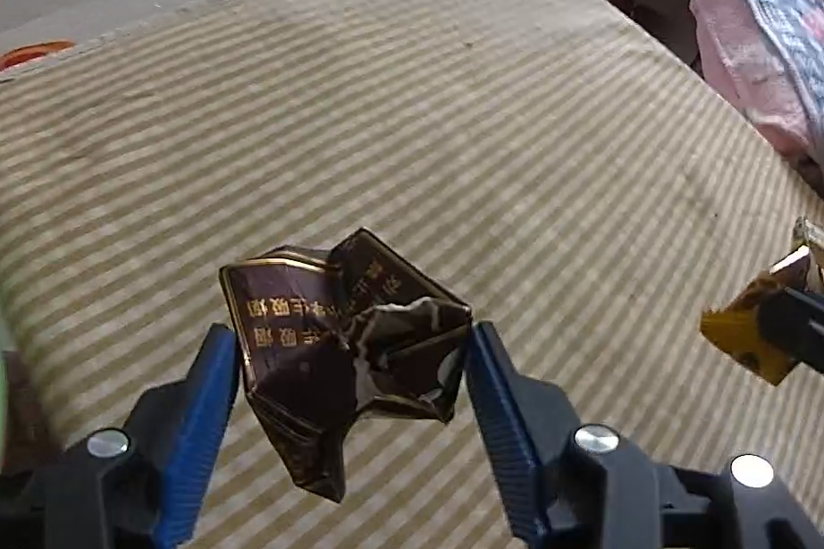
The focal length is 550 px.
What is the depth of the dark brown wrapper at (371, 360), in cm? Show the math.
Real span ≈ 5.0 cm
Endpoints: (245, 389), (468, 338)
Apparent span = √((468 − 245)² + (389 − 338)²) = 229 px
Distance from the camera = focal length × real span / apparent span = 550 × 5.0 / 229 = 12.0 cm
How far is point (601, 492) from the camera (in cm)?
6.4
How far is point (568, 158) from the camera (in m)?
0.314
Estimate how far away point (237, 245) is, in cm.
22.8
